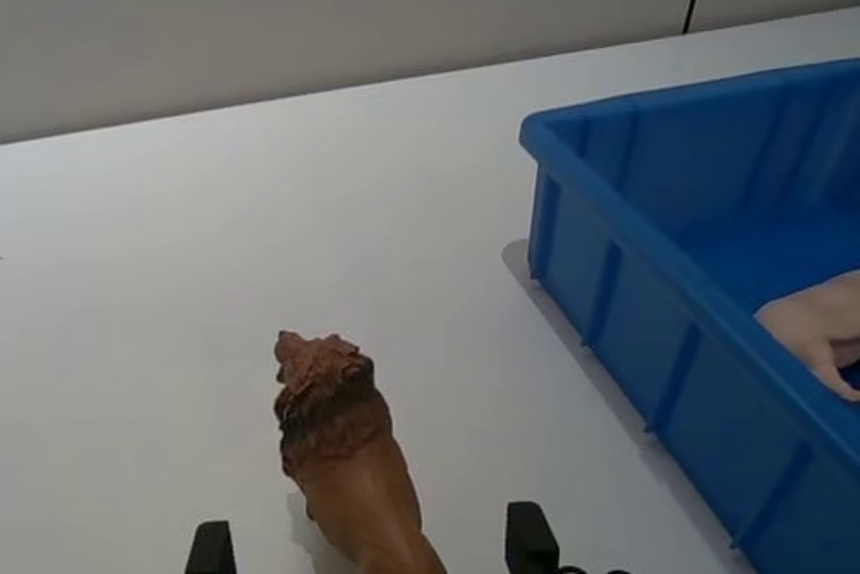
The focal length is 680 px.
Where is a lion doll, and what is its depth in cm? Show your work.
Pixel: (351, 480)
Opposite edges: (316, 523), (415, 488)
Apparent size = √((415 - 316)² + (523 - 488)²) = 105 px
True size ≈ 2.7 cm
Distance from the camera = focal length × true size / apparent size = 680 × 2.7 / 105 = 17.5 cm
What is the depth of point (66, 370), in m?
0.272
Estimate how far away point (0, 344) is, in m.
0.283
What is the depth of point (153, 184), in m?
0.371
